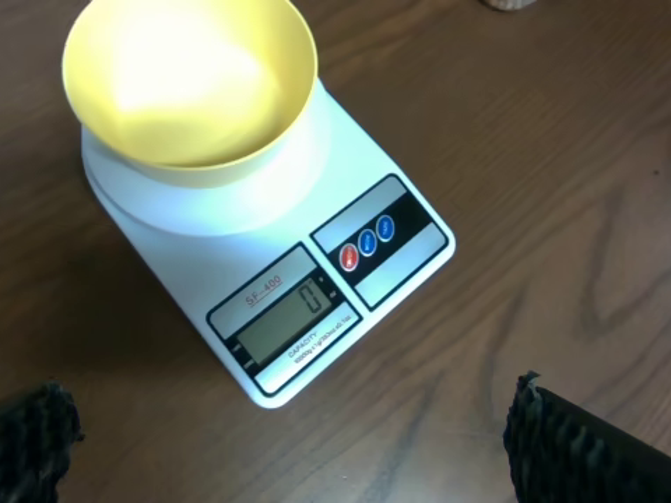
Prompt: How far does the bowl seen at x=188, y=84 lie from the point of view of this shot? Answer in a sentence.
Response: The bowl seen at x=188, y=84 is at a depth of 25.3 centimetres.

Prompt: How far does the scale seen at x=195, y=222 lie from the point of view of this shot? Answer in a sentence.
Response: The scale seen at x=195, y=222 is at a depth of 23.5 centimetres.

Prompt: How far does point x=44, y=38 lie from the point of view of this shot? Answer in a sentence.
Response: Point x=44, y=38 is at a depth of 29.5 centimetres.

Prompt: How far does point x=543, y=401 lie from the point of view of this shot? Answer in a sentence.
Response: Point x=543, y=401 is at a depth of 9.0 centimetres.

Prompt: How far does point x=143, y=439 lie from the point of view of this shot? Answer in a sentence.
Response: Point x=143, y=439 is at a depth of 22.8 centimetres.

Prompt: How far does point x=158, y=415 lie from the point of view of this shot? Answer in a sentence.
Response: Point x=158, y=415 is at a depth of 23.3 centimetres.

